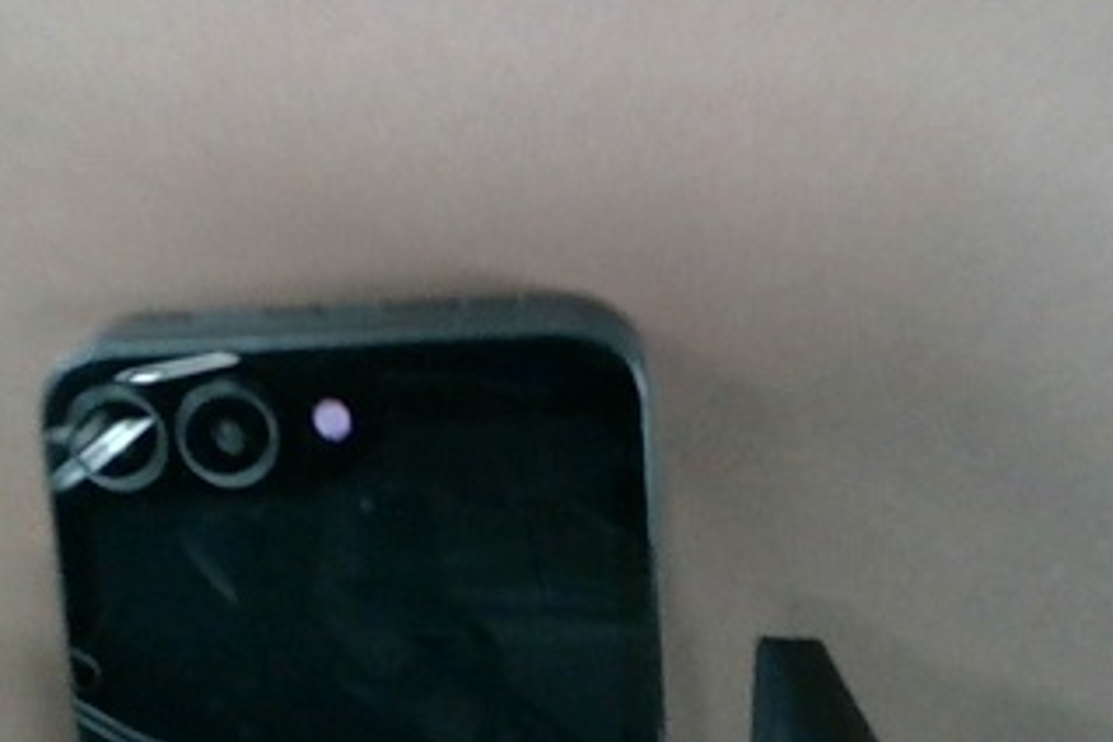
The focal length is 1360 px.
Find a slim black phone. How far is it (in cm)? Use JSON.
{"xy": [358, 565], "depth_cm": 15.9}
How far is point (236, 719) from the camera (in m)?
0.163
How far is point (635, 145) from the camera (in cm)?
16.5
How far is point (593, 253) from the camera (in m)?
0.167
